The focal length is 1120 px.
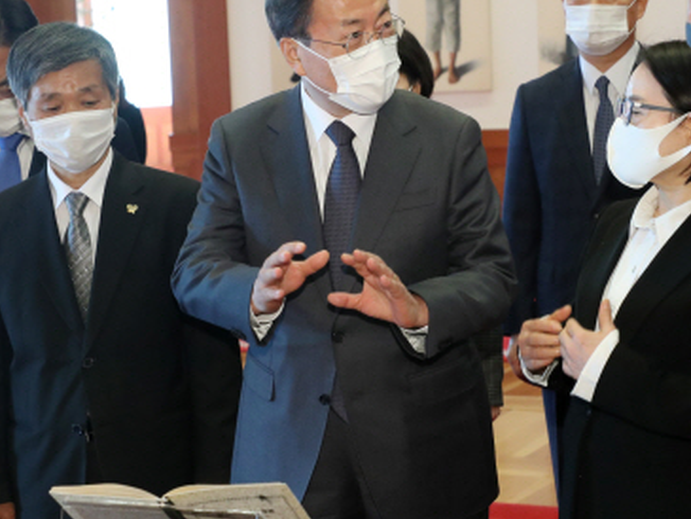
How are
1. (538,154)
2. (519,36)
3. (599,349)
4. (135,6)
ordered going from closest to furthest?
(599,349)
(538,154)
(519,36)
(135,6)

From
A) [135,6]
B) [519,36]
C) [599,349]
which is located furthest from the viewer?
[135,6]

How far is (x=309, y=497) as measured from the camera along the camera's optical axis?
234 centimetres

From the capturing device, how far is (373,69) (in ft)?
7.97

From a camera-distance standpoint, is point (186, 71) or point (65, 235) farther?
point (186, 71)

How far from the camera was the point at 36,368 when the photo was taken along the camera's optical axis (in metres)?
2.63

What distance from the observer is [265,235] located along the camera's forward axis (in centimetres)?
241

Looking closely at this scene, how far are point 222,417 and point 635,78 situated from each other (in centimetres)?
122

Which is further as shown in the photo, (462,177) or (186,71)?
(186,71)

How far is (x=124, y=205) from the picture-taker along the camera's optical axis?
2.70 meters

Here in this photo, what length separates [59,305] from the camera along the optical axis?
2626 millimetres

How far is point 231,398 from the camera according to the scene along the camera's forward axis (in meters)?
2.68

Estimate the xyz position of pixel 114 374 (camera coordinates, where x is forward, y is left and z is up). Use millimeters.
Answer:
(2598, 526, -262)

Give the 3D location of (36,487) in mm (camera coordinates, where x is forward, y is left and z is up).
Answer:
(2635, 710, -526)

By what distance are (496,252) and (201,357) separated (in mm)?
767

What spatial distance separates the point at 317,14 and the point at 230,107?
6.22 metres

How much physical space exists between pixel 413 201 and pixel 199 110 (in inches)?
254

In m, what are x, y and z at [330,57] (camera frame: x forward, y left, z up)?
(2.44, 0.03, 0.44)

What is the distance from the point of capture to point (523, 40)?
784cm

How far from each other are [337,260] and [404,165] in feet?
0.81

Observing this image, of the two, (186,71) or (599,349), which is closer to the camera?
(599,349)

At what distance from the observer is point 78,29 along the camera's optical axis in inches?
111

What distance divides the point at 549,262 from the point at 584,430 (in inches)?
49.3
